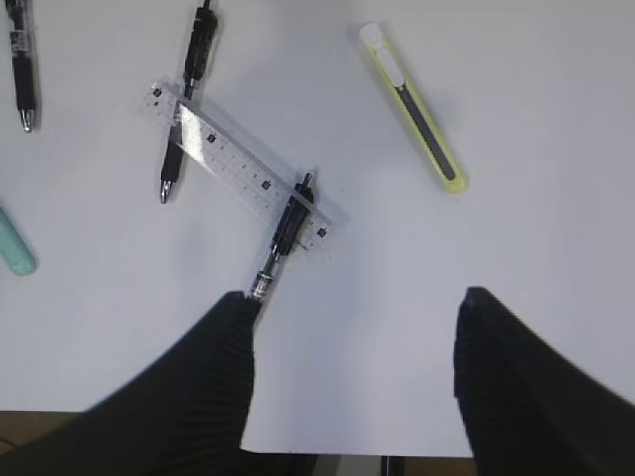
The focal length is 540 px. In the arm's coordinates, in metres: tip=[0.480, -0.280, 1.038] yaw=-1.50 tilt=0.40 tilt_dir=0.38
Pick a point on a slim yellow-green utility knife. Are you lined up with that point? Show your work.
Slim yellow-green utility knife: pixel (422, 125)
Where the gripper would land: (388, 211)
Gap right in the image ≈ 0.023 m
Gap up in the image ≈ 0.059 m
Image right, in the arm's axes = (cos(yaw), sin(yaw)) = (cos(-1.50), sin(-1.50)) = (0.071, -0.997)
Image up, in the arm's axes = (-sin(yaw), cos(yaw)) = (0.997, 0.071)
Move = gap right · image right + gap up · image up = 0.023 · (0.071, -0.997) + 0.059 · (0.997, 0.071) = (0.060, -0.019) m
Target = tip + move = (0.480, -0.280) + (0.060, -0.019) = (0.540, -0.299) m
Length of the move = √(0.060² + (-0.019)²) = 0.063 m
Lined up (within 0.02 m)? 0.063 ≥ 0.02, so no
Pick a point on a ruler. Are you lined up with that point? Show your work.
Ruler: pixel (214, 149)
Where the gripper would land: (388, 211)
Gap right in the image ≈ -0.118 m
Gap up in the image ≈ 0.043 m
Image right, in the arm's axes = (cos(yaw), sin(yaw)) = (cos(-1.50), sin(-1.50)) = (0.071, -0.997)
Image up, in the arm's axes = (-sin(yaw), cos(yaw)) = (0.997, 0.071)
Move = gap right · image right + gap up · image up = -0.118 · (0.071, -0.997) + 0.043 · (0.997, 0.071) = (0.034, 0.121) m
Target = tip + move = (0.480, -0.280) + (0.034, 0.121) = (0.514, -0.159) m
Length of the move = √(0.034² + 0.121²) = 0.126 m
Lined up (within 0.02 m)? 0.126 ≥ 0.02, so no
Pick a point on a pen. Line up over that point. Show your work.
Pen: pixel (23, 86)
Where the gripper would land: (388, 211)
Gap right in the image ≈ -0.258 m
Gap up in the image ≈ 0.088 m
Image right, in the arm's axes = (cos(yaw), sin(yaw)) = (cos(-1.50), sin(-1.50)) = (0.071, -0.997)
Image up, in the arm's axes = (-sin(yaw), cos(yaw)) = (0.997, 0.071)
Move = gap right · image right + gap up · image up = -0.258 · (0.071, -0.997) + 0.088 · (0.997, 0.071) = (0.069, 0.263) m
Target = tip + move = (0.480, -0.280) + (0.069, 0.263) = (0.549, -0.017) m
Length of the move = √(0.069² + 0.263²) = 0.272 m
Lined up already (within 0.02 m)? 0.272 ≥ 0.02, so no
